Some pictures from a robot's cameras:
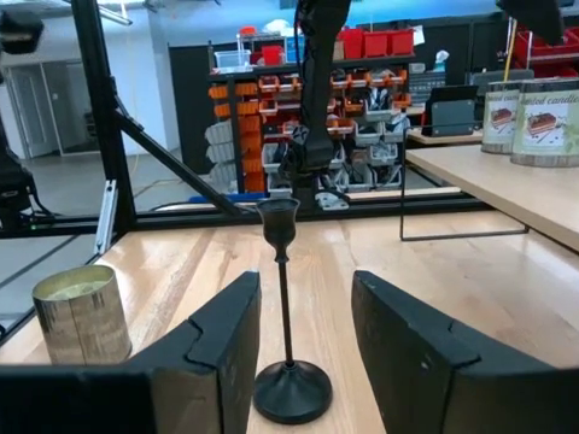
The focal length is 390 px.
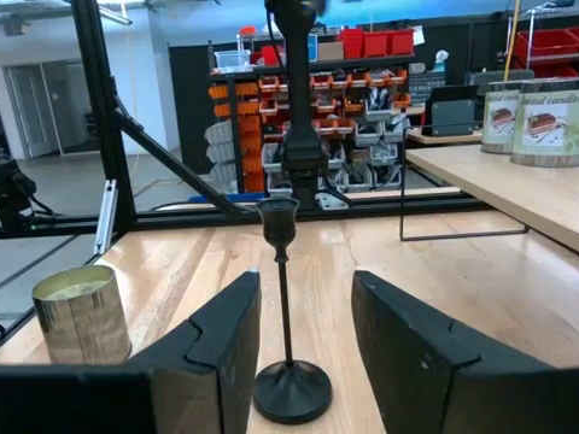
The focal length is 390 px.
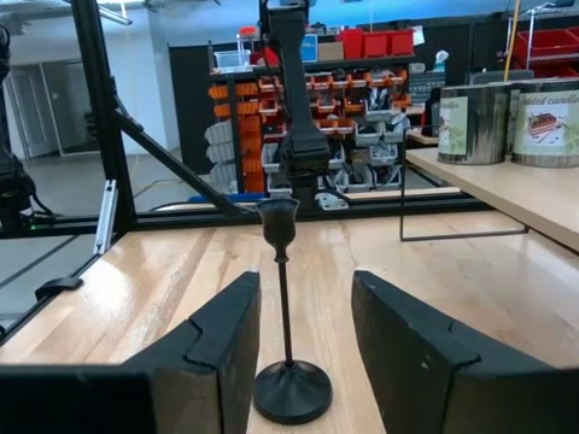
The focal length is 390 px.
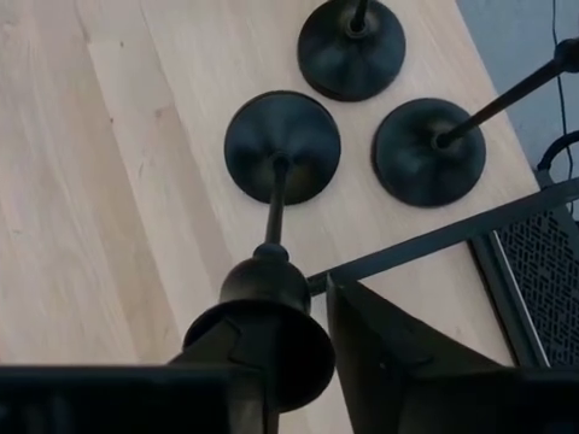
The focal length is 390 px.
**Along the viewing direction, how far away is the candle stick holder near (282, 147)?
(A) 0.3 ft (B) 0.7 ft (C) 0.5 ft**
(B) 0.7 ft

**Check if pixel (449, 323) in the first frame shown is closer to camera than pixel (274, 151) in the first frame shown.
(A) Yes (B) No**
(A) Yes

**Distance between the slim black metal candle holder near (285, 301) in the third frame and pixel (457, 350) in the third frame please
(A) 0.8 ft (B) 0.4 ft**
(A) 0.8 ft

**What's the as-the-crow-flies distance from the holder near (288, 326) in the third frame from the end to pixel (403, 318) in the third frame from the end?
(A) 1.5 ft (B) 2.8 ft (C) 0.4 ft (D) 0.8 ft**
(D) 0.8 ft

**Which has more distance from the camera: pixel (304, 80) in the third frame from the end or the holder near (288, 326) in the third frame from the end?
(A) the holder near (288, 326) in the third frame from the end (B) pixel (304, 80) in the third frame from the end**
(B) pixel (304, 80) in the third frame from the end

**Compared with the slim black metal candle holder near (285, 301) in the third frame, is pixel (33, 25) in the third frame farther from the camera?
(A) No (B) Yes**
(B) Yes

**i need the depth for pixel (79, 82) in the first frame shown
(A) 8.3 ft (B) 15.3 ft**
(B) 15.3 ft

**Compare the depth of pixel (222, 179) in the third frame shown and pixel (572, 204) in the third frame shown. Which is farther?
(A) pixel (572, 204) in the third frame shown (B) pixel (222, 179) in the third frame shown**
(B) pixel (222, 179) in the third frame shown

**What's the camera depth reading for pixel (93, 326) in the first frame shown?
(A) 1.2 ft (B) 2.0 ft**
(A) 1.2 ft

